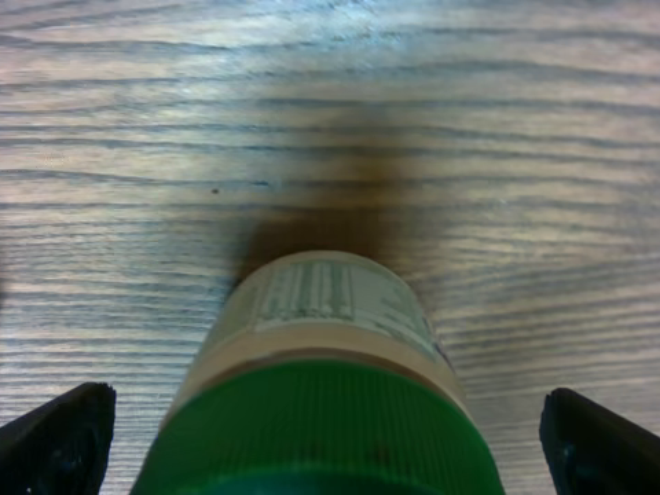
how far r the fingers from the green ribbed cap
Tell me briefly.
3.5cm.
